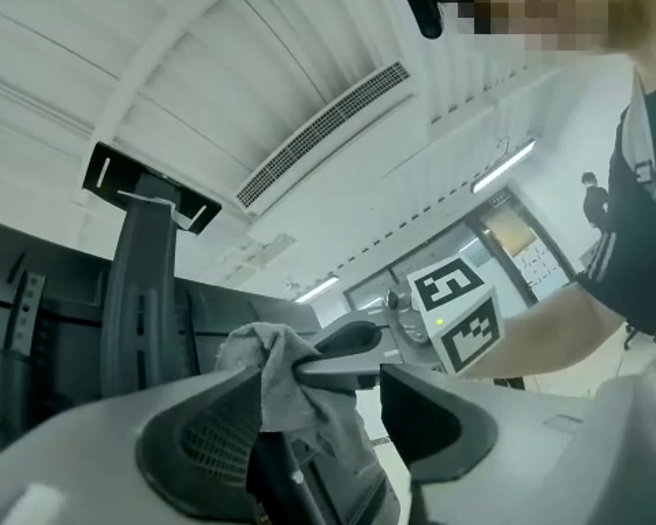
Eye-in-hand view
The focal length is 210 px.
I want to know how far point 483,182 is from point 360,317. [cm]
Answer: 285.8 centimeters
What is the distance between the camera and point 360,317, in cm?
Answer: 22.5 centimeters
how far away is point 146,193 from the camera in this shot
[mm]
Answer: 242 millimeters
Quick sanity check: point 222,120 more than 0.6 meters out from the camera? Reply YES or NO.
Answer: YES
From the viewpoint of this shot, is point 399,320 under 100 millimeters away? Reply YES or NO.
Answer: NO
